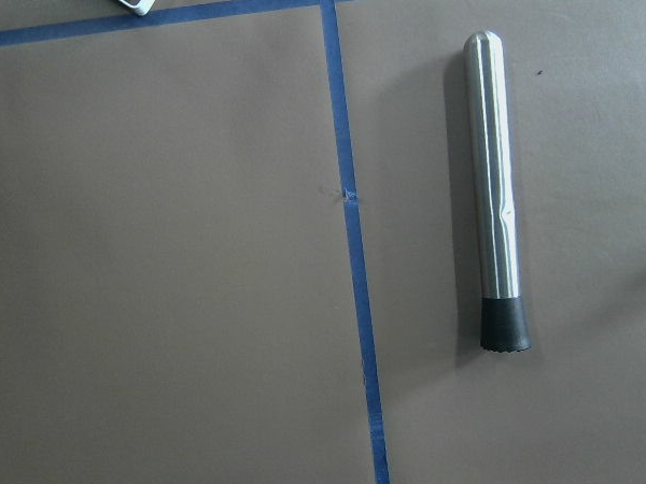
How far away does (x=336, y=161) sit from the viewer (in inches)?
13.48

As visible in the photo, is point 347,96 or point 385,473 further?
point 385,473

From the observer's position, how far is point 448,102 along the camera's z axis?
1.116 feet

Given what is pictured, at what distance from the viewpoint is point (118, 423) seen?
0.355 meters

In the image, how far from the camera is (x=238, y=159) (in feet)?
1.120

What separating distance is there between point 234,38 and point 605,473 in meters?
0.404

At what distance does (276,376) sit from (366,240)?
11.6cm

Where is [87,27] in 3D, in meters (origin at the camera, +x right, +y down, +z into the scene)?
(-0.157, -0.144, 0.332)

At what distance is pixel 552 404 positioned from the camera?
14.10 inches

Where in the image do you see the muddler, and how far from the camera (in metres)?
[496,186], 0.328 metres

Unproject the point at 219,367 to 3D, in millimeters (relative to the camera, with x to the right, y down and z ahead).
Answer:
(-73, 89, 353)

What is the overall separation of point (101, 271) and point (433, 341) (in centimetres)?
23.7

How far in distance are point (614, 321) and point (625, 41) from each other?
19.1 centimetres

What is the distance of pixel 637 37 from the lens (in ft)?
1.109

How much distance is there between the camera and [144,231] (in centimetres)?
34.4

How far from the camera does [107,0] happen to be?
0.331 meters
